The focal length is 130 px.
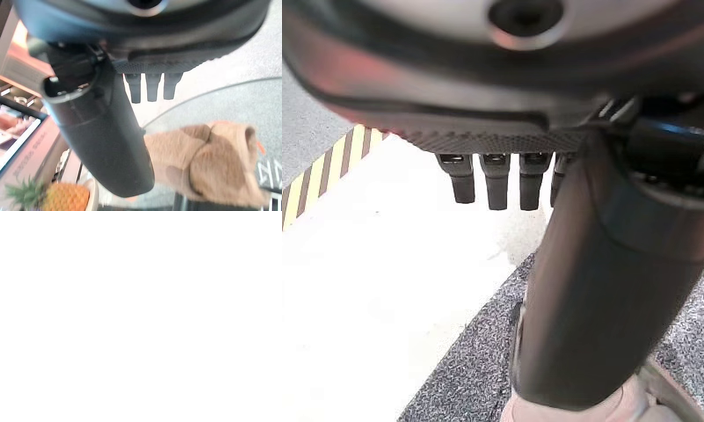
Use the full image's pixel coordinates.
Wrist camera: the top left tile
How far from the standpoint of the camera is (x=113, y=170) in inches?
3.05

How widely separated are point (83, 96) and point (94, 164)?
1.60 inches

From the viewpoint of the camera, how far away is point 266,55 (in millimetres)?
541

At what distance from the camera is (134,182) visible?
87mm

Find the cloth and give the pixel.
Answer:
[212,162]

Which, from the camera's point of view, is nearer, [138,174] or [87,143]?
[87,143]

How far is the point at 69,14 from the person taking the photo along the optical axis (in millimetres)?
41

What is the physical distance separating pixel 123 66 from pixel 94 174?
63mm

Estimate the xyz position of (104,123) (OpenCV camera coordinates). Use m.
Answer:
(-0.016, 0.006, 0.061)

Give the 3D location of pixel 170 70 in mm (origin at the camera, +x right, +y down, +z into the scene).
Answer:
(16, -21, 70)

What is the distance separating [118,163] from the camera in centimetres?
7.5

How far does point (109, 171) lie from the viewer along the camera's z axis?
7.7cm

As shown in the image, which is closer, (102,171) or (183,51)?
(183,51)

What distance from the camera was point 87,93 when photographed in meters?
0.052

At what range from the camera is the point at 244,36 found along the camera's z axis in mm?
48

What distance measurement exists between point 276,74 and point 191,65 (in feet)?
2.104
